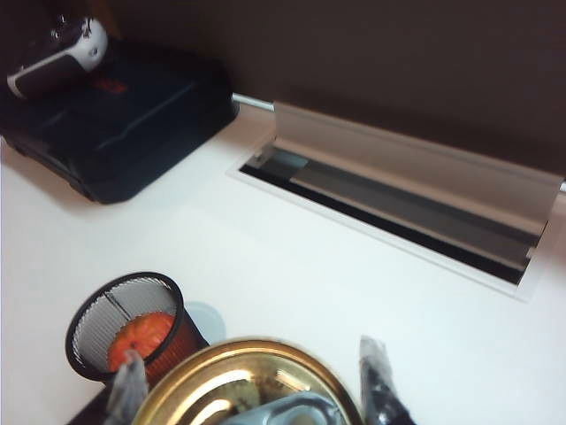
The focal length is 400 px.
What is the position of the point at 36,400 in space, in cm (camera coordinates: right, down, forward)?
(-24.0, 18.1, 38.4)

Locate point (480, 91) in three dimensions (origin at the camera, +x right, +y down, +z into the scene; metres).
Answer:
(0.198, -0.123, 0.416)

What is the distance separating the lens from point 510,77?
1.269ft

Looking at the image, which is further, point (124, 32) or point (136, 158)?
point (124, 32)

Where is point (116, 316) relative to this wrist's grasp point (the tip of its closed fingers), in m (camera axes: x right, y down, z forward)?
(-0.139, 0.053, 0.252)

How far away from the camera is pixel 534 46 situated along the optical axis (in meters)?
0.355

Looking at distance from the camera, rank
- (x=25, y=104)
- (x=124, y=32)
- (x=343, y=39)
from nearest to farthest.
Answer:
1. (x=343, y=39)
2. (x=25, y=104)
3. (x=124, y=32)

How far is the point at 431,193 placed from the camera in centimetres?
48.5

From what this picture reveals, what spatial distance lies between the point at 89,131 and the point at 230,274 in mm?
287

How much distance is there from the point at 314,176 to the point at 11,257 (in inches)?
16.46

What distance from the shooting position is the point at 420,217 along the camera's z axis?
0.461 metres

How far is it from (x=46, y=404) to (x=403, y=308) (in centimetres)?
35.1

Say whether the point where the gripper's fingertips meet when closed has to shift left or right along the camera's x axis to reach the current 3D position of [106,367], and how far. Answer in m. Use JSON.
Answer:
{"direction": "left", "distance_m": 0.139}

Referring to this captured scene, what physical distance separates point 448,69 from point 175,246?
368 mm

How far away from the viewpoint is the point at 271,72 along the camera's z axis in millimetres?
593

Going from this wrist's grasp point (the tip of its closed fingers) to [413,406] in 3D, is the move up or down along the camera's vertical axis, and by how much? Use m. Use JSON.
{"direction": "down", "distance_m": 0.120}

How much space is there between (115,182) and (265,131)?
0.772 ft

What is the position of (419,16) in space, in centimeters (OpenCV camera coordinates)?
(13.1, -19.4, 40.2)

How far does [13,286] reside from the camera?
0.496m

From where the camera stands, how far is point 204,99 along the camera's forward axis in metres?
0.614

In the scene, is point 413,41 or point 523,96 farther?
point 413,41

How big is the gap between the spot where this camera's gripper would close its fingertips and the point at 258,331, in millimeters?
311

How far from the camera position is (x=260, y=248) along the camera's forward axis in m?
0.470

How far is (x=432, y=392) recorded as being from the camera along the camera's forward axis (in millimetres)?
329

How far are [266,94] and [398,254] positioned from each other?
34.5 centimetres

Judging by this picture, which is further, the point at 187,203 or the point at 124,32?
the point at 124,32

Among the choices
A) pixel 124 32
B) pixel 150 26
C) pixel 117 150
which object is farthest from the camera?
pixel 124 32
